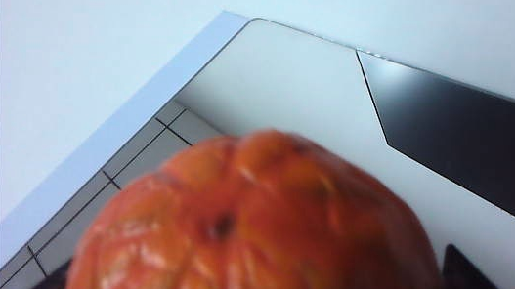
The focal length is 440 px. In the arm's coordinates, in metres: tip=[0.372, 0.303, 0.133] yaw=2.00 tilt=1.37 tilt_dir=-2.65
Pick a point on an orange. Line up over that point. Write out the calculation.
Orange: at (249, 239)
Where the gripper would land: (271, 254)
Error right in the image ≈ 0.008 m (as if seen from straight overhead; perspective puts the point's pixel left of the landing spot)
Error up in the image ≈ -0.013 m (as if seen from straight overhead; perspective puts the point's pixel above the landing spot)
Image right, in the arm's axes = (cos(yaw), sin(yaw)) = (cos(2.00), sin(2.00)) = (-0.416, 0.909)
Image up, in the arm's axes = (-sin(yaw), cos(yaw)) = (-0.909, -0.416)
Move = error right × image right + error up × image up = 0.008 × (-0.416, 0.909) + (-0.013) × (-0.909, -0.416) = (0.008, 0.013) m
New position = tip + move = (0.372, 0.303) + (0.008, 0.013) = (0.380, 0.316) m
Length of the move = √(0.008² + 0.013²) = 0.015 m
Lined up before moving (within 0.02 m)? 0.015 < 0.02, so yes
